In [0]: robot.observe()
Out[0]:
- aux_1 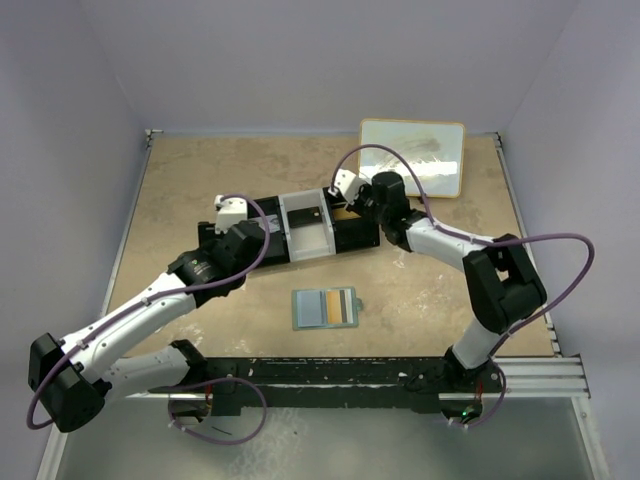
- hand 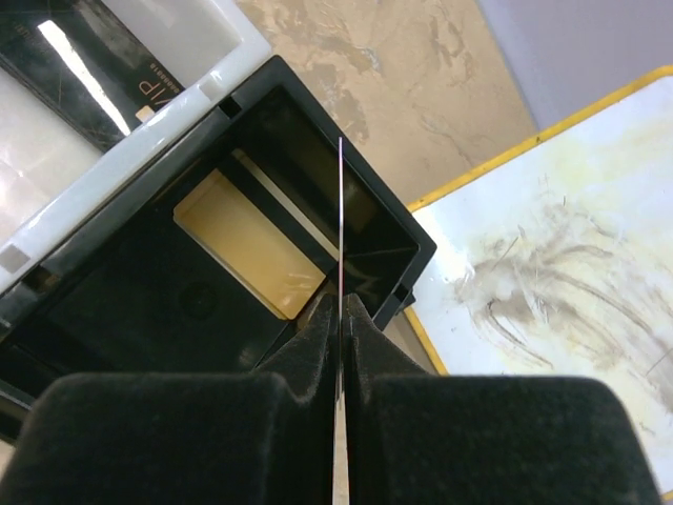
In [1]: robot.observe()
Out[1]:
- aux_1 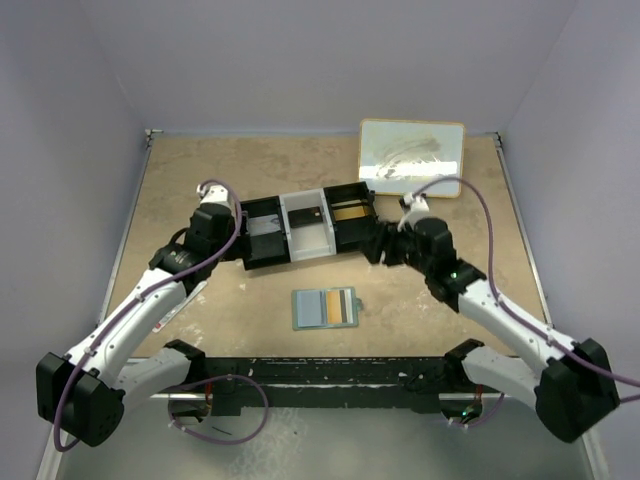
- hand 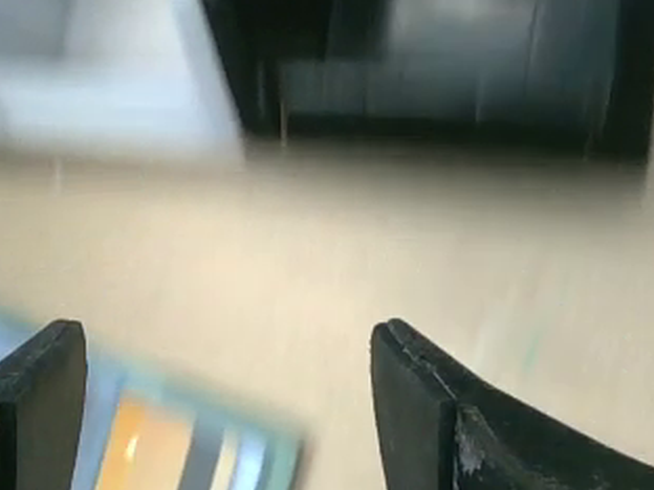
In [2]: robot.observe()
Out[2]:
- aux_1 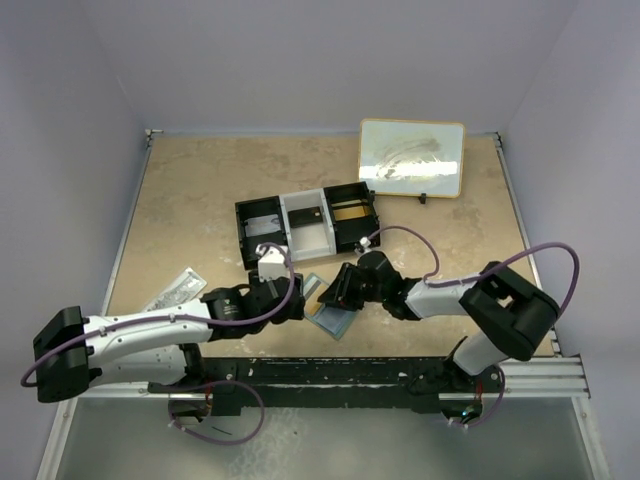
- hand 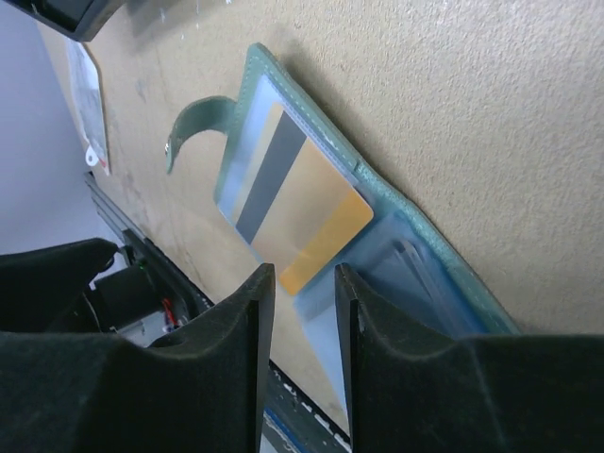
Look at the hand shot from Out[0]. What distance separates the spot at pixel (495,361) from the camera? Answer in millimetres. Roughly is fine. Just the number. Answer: 276
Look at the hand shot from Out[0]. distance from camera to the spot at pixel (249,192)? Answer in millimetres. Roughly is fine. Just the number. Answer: 236
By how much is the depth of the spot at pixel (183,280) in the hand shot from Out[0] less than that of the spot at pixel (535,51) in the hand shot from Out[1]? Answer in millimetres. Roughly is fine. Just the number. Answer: 51
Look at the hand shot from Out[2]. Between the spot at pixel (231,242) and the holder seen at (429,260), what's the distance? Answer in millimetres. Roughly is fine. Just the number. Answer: 159
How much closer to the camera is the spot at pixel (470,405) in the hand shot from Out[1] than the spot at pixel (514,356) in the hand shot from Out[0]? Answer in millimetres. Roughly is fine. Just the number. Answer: 172
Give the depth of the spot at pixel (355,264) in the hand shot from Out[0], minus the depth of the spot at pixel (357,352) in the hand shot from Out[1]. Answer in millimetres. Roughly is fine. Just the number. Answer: -38
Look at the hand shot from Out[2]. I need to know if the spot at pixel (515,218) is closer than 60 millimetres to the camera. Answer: No
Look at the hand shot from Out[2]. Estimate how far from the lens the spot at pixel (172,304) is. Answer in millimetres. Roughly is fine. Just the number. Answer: 416
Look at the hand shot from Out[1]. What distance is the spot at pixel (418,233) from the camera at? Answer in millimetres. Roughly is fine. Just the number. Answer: 276
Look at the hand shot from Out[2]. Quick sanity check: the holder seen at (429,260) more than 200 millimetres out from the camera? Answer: No
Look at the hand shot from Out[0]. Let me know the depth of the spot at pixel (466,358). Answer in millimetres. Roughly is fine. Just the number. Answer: 275
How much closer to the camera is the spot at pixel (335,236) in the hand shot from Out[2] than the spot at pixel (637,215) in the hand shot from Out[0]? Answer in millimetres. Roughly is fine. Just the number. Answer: 111
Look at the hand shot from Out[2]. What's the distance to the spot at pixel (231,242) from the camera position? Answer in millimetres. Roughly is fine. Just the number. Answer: 247
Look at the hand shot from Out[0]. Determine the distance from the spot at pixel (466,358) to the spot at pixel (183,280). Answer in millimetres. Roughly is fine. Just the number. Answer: 185
